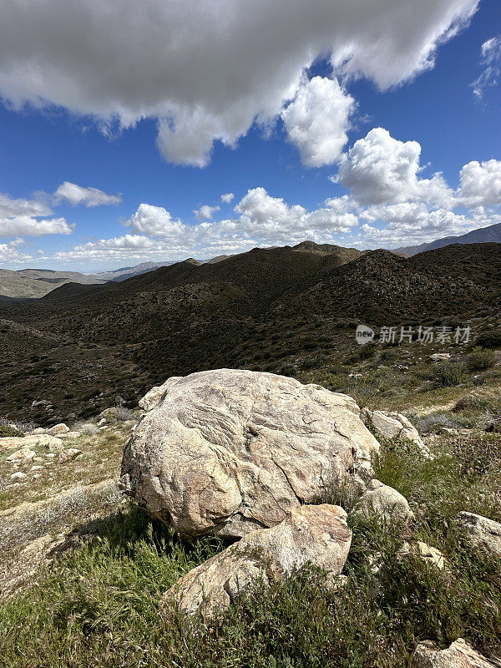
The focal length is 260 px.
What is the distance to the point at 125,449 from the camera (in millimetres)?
4648

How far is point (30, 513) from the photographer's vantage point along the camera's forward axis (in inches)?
269

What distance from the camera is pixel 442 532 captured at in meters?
3.34

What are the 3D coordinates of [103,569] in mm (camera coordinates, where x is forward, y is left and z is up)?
(3418, 1956, -3131)

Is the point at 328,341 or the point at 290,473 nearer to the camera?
the point at 290,473

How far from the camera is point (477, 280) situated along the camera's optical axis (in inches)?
1531

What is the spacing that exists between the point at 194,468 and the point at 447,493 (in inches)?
159

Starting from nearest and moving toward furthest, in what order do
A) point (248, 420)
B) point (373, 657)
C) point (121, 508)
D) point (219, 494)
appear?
point (373, 657)
point (219, 494)
point (248, 420)
point (121, 508)

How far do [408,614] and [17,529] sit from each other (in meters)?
8.13

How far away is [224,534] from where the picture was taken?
150 inches

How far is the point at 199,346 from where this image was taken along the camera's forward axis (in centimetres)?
3744

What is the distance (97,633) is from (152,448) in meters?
1.98

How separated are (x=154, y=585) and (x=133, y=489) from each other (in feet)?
4.47

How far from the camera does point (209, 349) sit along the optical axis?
114ft

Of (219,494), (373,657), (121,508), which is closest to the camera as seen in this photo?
(373,657)

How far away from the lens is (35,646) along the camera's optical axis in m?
2.67

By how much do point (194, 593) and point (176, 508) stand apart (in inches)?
39.3

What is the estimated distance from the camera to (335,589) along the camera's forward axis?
2.91 meters

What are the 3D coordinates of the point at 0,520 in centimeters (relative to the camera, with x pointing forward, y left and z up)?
(675, 655, -489)

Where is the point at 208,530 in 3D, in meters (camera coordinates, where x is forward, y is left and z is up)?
(3.84, 0.63, -2.93)

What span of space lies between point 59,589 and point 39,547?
282cm

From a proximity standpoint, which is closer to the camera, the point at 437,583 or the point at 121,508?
the point at 437,583
